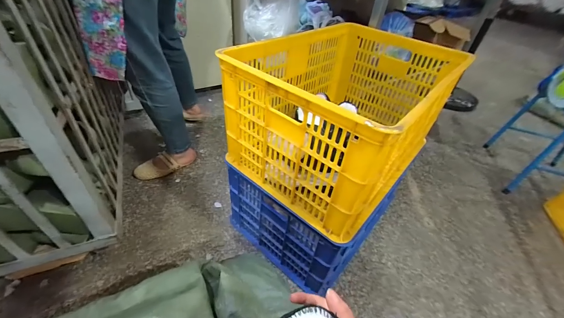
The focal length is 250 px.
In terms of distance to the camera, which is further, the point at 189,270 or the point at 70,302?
the point at 70,302

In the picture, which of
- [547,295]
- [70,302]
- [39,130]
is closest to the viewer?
[39,130]

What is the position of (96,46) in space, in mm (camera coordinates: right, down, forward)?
(-508, -307, 689)

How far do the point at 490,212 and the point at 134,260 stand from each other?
1.379 meters

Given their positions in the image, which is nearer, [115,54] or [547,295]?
[115,54]

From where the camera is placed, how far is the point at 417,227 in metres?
0.974

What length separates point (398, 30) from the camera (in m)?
1.062

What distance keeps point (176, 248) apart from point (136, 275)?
0.126m

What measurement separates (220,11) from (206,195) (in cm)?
109.0

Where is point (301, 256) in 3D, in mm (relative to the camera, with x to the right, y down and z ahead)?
(54, 266, 686)

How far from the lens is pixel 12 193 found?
0.436m

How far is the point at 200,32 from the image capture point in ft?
4.977

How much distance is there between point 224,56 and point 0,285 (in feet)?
2.938

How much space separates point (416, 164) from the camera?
1.272 meters

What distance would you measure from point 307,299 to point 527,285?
899 millimetres

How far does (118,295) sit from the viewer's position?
1.743ft

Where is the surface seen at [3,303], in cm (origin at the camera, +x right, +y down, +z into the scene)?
(-73.4, 38.0, 66.2)

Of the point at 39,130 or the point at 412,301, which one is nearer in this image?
the point at 39,130

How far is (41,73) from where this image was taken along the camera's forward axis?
1.391 feet

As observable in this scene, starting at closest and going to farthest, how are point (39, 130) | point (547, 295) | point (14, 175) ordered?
point (39, 130) < point (14, 175) < point (547, 295)

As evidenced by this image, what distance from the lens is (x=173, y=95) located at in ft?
2.942

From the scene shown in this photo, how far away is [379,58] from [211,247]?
0.874 meters

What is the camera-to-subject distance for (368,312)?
28.37 inches
